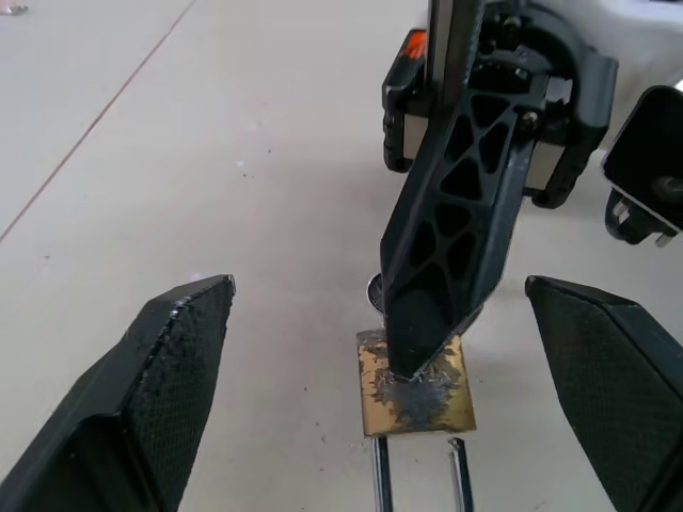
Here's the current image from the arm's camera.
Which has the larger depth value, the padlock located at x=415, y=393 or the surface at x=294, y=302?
The surface at x=294, y=302 is the more distant one.
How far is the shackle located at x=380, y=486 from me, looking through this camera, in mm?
About 101mm.
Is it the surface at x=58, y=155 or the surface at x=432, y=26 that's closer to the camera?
Should be the surface at x=432, y=26.
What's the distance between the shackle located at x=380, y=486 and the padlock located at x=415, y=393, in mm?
Just about 26mm.
